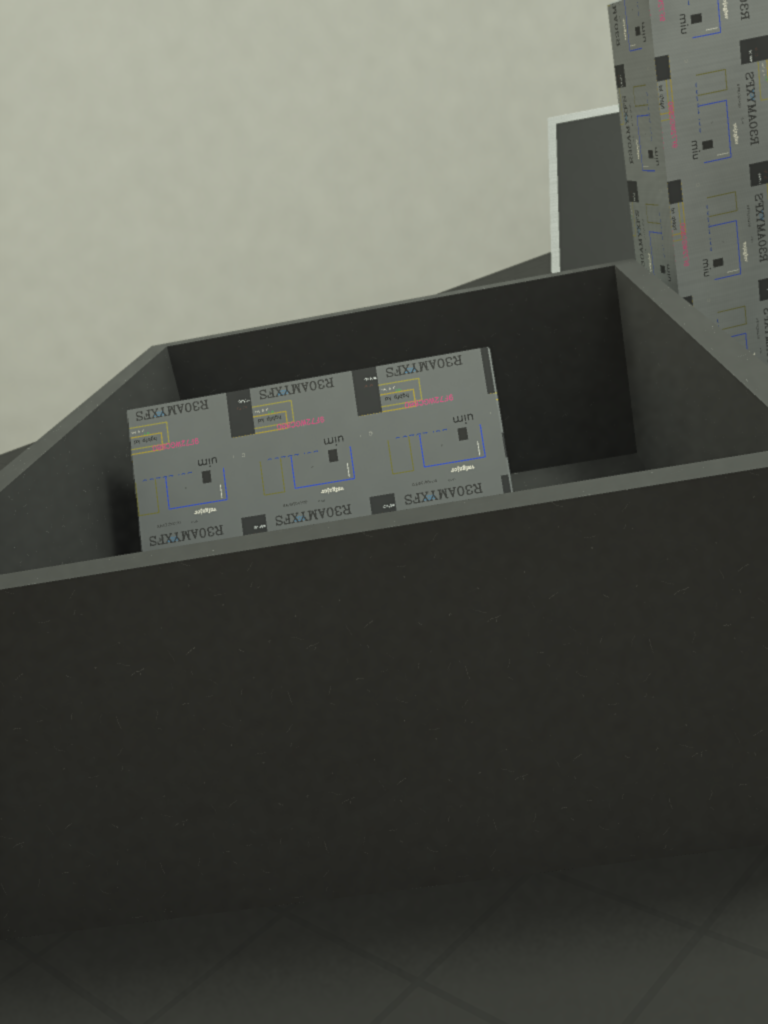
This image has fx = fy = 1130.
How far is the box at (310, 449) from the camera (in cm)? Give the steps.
Real size ≈ 17.5 cm
Edges: (134, 478), (500, 419)
Size in pixels = √((500 - 134)² + (478 - 419)²) = 371 px
Depth = focal length × real size / size in pixels = 1130 × 17.5 / 371 = 53.3 cm
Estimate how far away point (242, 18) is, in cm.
315.7
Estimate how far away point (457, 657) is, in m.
0.33
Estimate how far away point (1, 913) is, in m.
0.36
